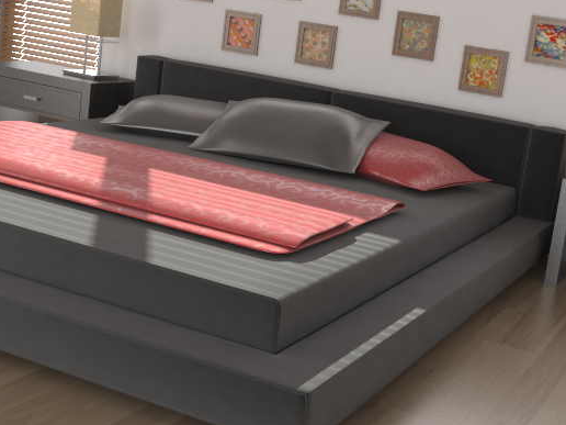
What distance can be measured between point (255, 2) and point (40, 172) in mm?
2039

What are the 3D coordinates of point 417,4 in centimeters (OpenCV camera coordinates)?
(60, -93, 432)

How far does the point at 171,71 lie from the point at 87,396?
8.78ft

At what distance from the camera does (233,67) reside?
4.82m

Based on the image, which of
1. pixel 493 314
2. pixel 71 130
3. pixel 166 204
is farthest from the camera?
pixel 71 130

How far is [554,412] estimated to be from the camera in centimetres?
255

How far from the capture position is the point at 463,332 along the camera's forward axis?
3.10 meters

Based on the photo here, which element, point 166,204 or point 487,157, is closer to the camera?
point 166,204

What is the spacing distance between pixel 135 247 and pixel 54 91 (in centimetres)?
253

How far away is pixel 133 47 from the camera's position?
5082mm

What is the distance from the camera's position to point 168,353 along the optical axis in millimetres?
2179

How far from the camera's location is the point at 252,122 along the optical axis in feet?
12.8

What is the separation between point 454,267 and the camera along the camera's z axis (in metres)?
3.13

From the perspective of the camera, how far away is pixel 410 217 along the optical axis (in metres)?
3.20

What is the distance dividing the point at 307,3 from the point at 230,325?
8.65 feet

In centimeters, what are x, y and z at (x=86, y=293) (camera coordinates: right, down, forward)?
(-49, 20, 246)

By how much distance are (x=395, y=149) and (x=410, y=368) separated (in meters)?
1.25

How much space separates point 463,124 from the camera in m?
4.11

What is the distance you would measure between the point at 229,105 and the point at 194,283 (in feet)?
6.56

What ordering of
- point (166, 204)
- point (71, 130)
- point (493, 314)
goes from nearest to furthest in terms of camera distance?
point (166, 204), point (493, 314), point (71, 130)

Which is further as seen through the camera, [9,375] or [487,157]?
[487,157]

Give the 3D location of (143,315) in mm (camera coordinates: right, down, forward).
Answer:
(-333, 246, 2364)

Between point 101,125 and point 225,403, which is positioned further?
point 101,125
